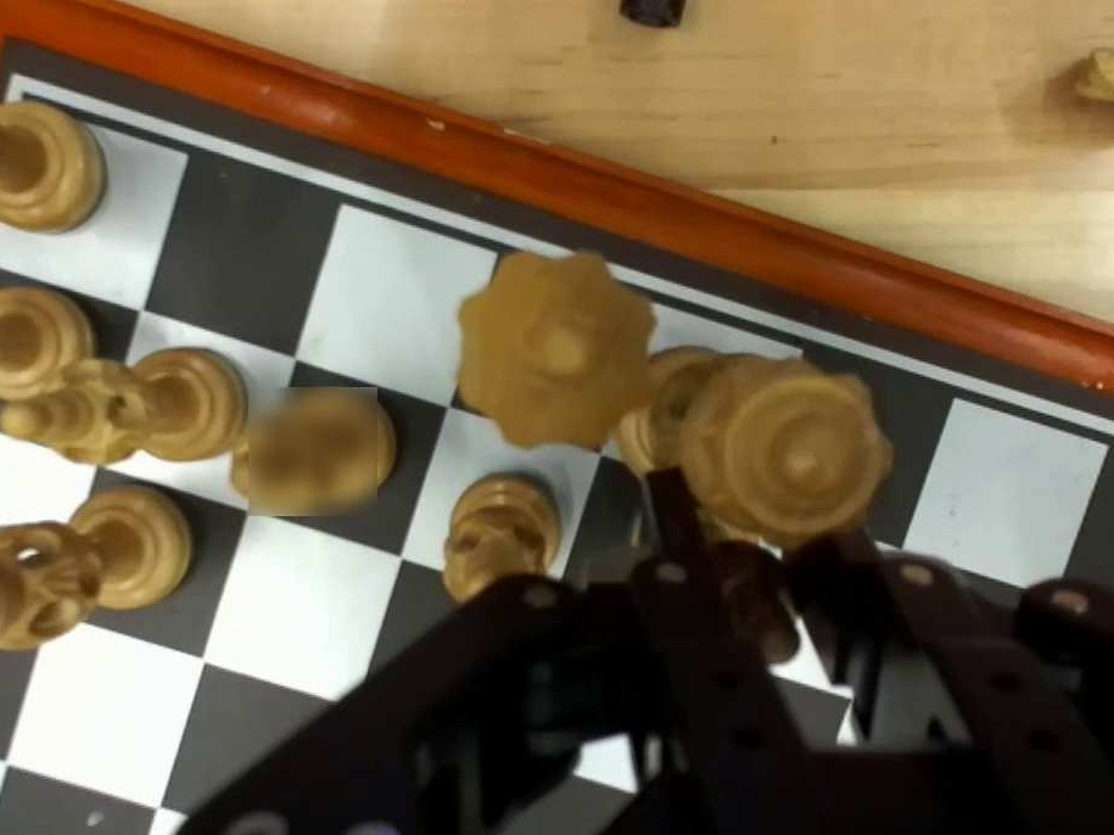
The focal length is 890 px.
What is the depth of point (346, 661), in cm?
22.5
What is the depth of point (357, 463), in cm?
20.5
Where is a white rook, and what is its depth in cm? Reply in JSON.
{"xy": [785, 452], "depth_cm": 12.6}
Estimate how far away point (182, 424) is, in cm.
20.7
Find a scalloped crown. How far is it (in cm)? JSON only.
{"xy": [558, 347], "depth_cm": 9.6}
